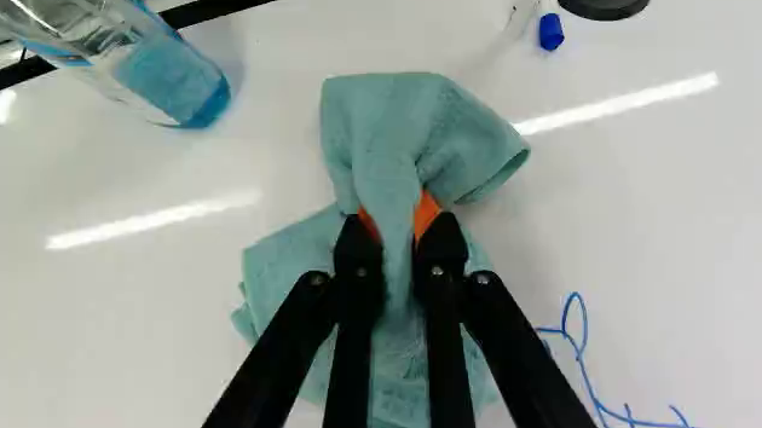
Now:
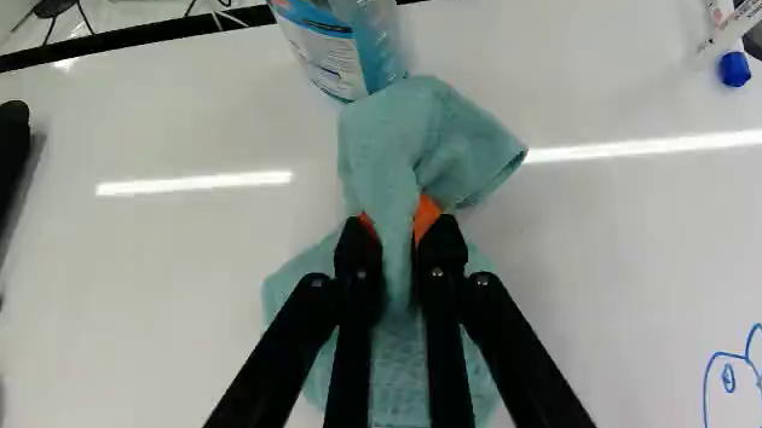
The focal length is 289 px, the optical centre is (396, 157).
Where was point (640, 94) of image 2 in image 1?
[460, 71]
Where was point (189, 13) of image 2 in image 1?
[25, 56]
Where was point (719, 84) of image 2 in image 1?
[538, 48]
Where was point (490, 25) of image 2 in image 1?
[320, 22]
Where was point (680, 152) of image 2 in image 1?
hidden
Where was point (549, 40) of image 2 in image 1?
[377, 29]
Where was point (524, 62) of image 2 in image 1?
[351, 55]
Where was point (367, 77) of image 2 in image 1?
[154, 99]
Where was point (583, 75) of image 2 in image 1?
[407, 60]
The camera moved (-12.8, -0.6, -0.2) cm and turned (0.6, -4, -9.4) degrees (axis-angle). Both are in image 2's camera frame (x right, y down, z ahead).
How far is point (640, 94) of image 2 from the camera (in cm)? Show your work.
Same point in image 1: (460, 71)
Lens distortion: small
Corrected for the turn = (460, 71) rotated by (-0.6, 4, 9.4) degrees = (495, 86)
Shift in x = 495 - 640 = -145 px
Pixels from centre = 495 - 396 = 99 px
Depth = (focal length * move right - pixels from centre * move ahead) / shift = (289 * (-12.8) - 99 * (-0.2)) / (-145) = (-3699.2 - (-19.8)) / (-145) = -3679.4 / (-145) = 25.4 cm
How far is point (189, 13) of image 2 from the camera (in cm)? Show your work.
Same point in image 1: (25, 56)
Lens distortion: too large to triangulate
Estimated depth: about 34.0 cm
